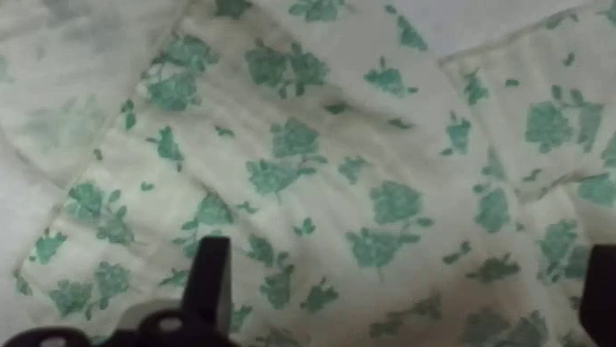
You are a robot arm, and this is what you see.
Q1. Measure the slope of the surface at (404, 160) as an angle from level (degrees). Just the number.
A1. 26

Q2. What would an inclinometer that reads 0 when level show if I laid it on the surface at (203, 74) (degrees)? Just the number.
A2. 16

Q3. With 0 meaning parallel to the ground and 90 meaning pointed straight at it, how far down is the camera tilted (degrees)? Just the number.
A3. 71

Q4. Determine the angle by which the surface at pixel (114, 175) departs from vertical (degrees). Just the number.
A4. 85

